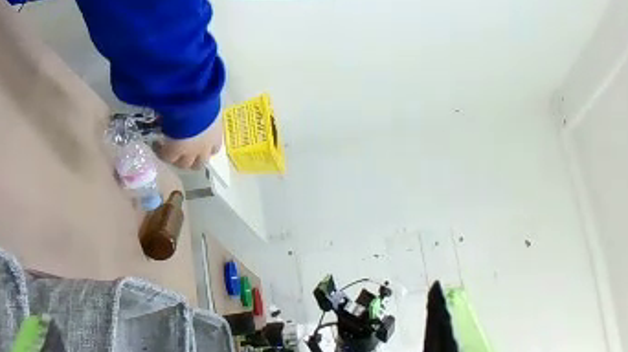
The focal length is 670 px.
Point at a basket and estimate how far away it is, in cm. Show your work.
Pixel: (248, 121)
Edge pixels: (245, 103), (259, 173)
Size in the image = √((259 − 245)² + (173 − 103)²) = 71 px
Physical size ≈ 27.7 cm
Distance = focal length × physical size / size in the image = 670 × 27.7 / 71 = 261.4 cm
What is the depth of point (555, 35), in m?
2.852
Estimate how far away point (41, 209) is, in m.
0.702
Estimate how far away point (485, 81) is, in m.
3.310
